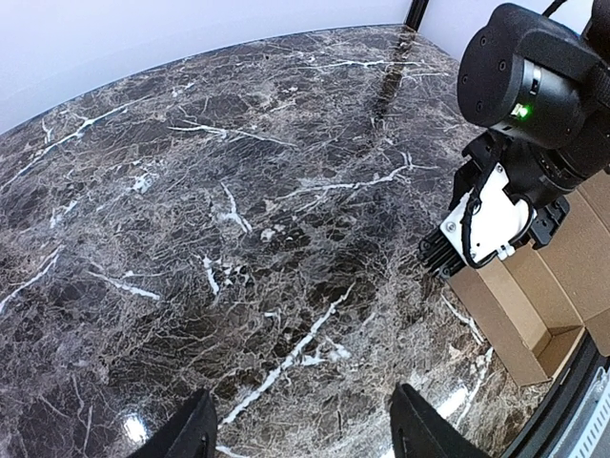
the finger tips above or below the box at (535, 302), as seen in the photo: below
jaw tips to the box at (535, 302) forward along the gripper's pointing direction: 19 centimeters
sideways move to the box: 28 centimeters to the right
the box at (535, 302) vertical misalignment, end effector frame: 12 centimeters down
